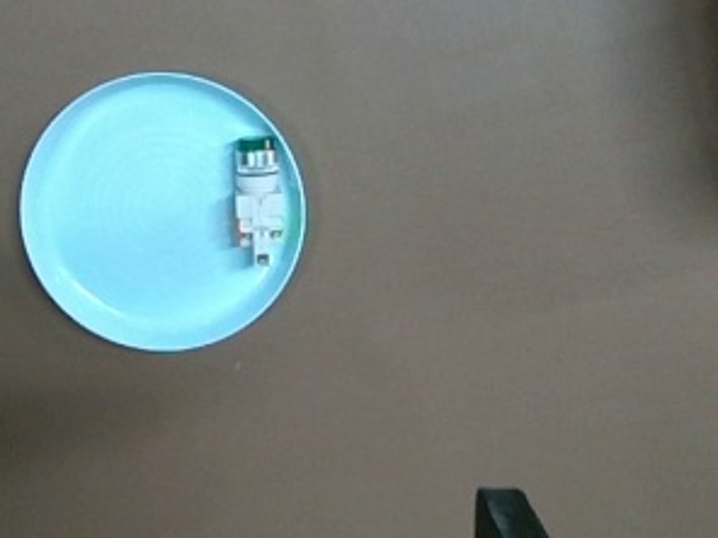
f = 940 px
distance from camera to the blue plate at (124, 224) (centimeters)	61.3
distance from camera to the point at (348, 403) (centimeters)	66.4
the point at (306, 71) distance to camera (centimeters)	60.1
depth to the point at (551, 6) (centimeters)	60.7
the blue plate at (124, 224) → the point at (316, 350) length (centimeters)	15.6
